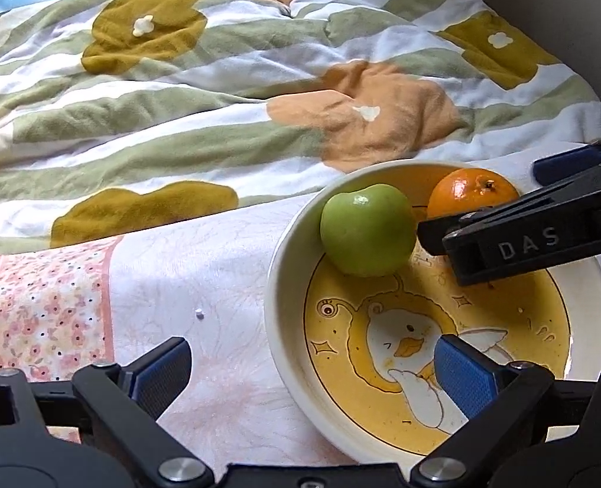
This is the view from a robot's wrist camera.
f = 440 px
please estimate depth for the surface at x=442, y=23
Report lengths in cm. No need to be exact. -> 83
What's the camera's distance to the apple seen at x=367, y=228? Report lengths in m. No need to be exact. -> 0.23
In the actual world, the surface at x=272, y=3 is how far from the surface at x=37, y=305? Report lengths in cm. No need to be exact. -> 74
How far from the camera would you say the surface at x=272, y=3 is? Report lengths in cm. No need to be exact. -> 77
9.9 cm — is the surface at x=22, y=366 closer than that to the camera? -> No
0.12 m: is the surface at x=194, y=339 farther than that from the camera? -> Yes
